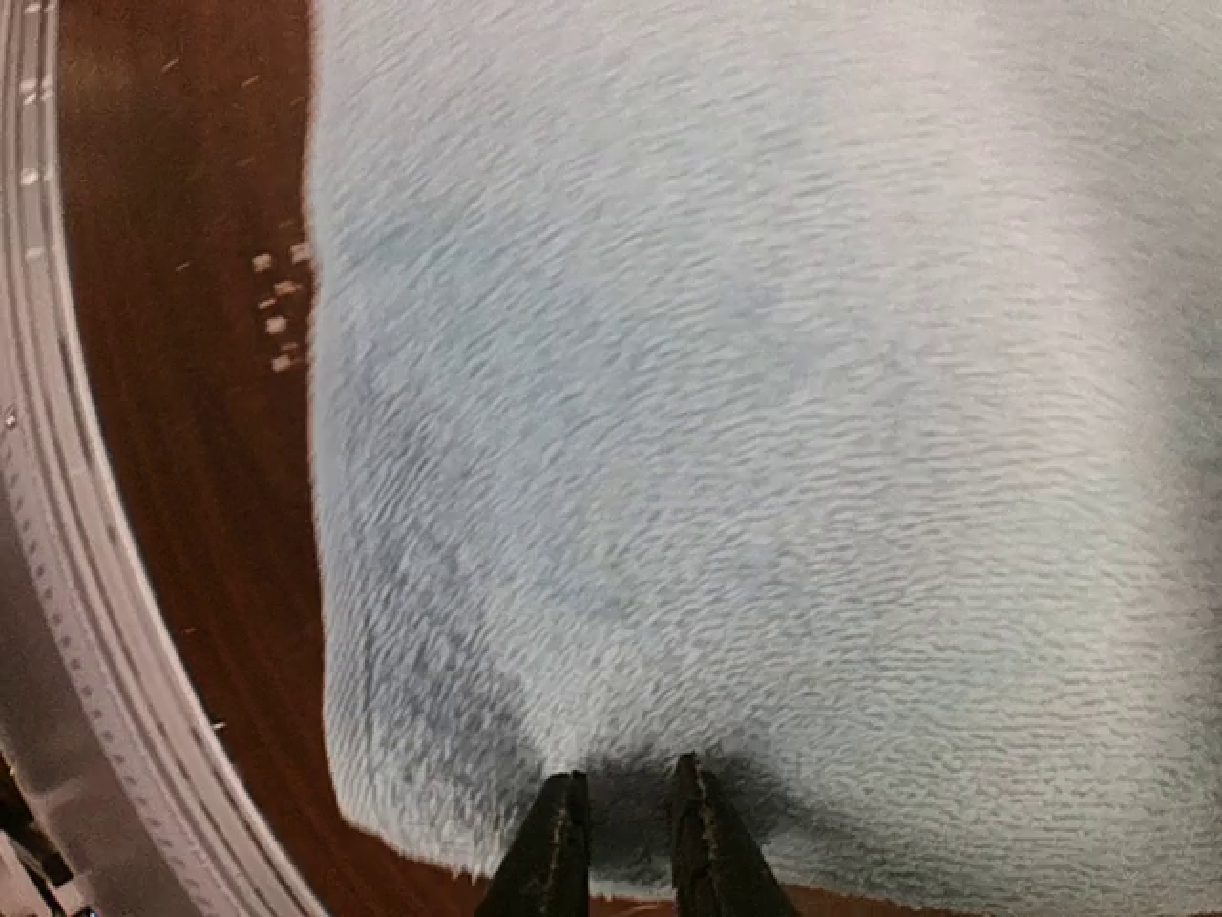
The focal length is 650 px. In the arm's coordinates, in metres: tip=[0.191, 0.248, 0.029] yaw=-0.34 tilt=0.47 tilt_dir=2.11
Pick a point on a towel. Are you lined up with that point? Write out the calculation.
Towel: pixel (766, 377)
Going straight down, the gripper lands at: (649, 773)
Gap right in the picture ≈ 0.017 m
Gap up in the picture ≈ 0.065 m
Picture right, in the arm's axes = (cos(yaw), sin(yaw)) = (cos(-0.34), sin(-0.34)) = (0.943, -0.333)
Picture up, in the arm's axes = (-sin(yaw), cos(yaw)) = (0.333, 0.943)
Move = gap right × picture right + gap up × picture up = 0.017 × (0.943, -0.333) + 0.065 × (0.333, 0.943) = (0.038, 0.056) m
Target = tip + move = (0.191, 0.248) + (0.038, 0.056) = (0.229, 0.304) m
Length of the move = √(0.038² + 0.056²) = 0.068 m
Lined up (within 0.02 m)? 0.068 ≥ 0.02, so no
